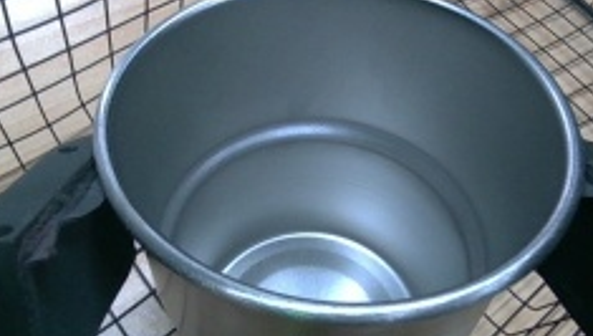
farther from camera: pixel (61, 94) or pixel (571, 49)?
Pixel (571, 49).
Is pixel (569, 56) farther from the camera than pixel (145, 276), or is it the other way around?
Pixel (569, 56).
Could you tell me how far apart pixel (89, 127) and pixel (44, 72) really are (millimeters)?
29 millimetres.
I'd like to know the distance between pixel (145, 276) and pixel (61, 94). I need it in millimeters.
78 millimetres.
